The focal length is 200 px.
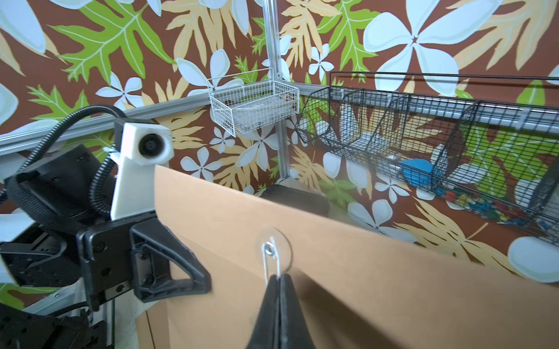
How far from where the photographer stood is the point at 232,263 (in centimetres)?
12.8

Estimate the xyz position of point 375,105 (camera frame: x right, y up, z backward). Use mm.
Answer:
(240, 158, -486)

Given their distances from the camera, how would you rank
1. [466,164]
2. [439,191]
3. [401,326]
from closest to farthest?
[401,326], [439,191], [466,164]

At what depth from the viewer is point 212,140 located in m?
0.724

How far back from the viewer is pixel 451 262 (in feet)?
0.207

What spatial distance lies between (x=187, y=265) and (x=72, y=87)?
1.904ft

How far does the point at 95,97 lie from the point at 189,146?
25.7 cm

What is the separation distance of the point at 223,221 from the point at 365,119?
535 millimetres

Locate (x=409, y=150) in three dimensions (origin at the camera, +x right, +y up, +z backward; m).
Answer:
(0.322, 0.055, -0.482)

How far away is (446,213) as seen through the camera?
47.8cm

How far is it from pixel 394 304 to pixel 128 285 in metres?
0.210

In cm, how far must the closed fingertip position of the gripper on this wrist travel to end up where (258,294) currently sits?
3.3

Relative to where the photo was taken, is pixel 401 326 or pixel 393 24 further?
pixel 393 24

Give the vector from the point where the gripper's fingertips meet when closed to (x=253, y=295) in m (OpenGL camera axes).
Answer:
(-0.016, -0.020, -0.027)

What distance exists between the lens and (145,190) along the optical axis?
183 millimetres

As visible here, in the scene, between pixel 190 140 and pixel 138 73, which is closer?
pixel 138 73

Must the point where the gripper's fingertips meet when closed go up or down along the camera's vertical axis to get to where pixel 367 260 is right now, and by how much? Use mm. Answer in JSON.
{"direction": "up", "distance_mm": 18}

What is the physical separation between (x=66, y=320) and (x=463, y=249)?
2.802 feet

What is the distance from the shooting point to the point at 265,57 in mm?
737

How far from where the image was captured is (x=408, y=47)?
41.1 cm

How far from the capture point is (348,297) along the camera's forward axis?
0.085 meters

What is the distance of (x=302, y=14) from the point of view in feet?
1.938

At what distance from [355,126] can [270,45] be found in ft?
1.397

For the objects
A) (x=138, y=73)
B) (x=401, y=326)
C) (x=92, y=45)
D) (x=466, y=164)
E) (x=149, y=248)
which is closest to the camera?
(x=401, y=326)

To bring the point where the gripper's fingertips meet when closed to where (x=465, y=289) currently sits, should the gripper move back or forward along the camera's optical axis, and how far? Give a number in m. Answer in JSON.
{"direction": "back", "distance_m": 0.034}

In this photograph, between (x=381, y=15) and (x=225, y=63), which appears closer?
(x=381, y=15)

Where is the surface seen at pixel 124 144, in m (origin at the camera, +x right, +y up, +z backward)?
(-0.129, 0.023, -0.165)
